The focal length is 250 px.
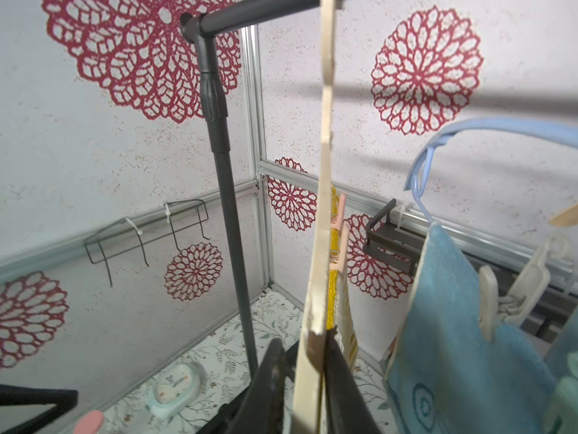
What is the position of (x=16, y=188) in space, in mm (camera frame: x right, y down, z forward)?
(-456, -46, 444)

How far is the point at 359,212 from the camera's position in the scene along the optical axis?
22.21 inches

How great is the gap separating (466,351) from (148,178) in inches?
24.71

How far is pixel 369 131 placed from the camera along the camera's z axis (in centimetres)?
47.7

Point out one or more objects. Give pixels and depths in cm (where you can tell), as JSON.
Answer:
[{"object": "blue towel", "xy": [451, 321], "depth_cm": 22.2}, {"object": "dark ring", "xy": [422, 405]}]

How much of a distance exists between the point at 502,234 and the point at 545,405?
11.79 inches

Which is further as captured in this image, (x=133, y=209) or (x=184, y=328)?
(x=184, y=328)

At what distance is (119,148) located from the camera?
0.52 metres

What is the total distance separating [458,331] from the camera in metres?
0.21

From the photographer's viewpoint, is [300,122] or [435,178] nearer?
[435,178]

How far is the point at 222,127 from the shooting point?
13.58 inches

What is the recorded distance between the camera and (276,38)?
57.1 centimetres

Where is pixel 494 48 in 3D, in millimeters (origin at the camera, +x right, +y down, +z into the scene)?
(274, -208, 307)

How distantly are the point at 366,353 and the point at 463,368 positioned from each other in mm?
533

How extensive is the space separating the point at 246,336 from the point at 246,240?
36.3 centimetres

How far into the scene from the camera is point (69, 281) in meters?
0.54

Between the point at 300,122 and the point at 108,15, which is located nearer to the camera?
the point at 108,15

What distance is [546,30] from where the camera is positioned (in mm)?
269
